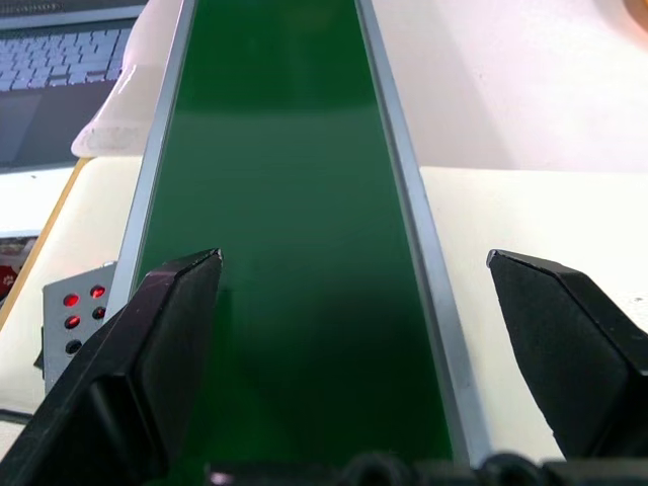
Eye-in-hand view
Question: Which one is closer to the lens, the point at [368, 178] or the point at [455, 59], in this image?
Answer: point at [368, 178]

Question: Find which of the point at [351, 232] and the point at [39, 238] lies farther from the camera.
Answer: point at [39, 238]

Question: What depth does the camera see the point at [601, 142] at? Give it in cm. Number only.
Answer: 22.0

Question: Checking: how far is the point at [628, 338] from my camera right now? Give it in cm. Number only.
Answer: 6.3

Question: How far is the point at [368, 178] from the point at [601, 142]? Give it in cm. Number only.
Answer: 16.9

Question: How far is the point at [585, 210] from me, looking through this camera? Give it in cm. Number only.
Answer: 19.3

